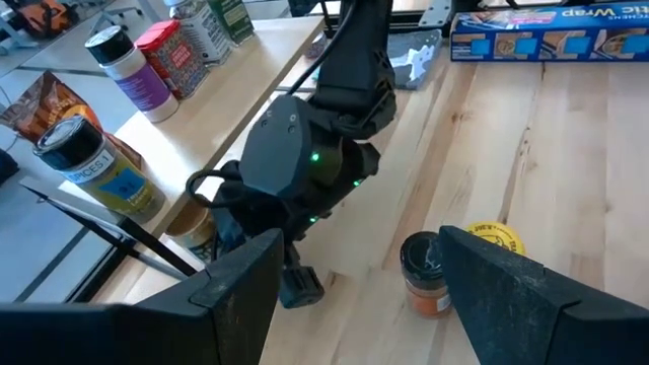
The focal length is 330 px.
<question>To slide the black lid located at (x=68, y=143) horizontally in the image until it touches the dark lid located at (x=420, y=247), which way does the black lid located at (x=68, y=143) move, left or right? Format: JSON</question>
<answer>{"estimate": "right"}</answer>
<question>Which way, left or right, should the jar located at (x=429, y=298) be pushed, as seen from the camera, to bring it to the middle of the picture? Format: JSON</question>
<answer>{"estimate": "left"}</answer>
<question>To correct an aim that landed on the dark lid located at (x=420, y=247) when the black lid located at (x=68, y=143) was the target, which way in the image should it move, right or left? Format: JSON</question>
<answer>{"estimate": "left"}</answer>
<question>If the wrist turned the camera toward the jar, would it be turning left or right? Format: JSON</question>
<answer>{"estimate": "right"}</answer>
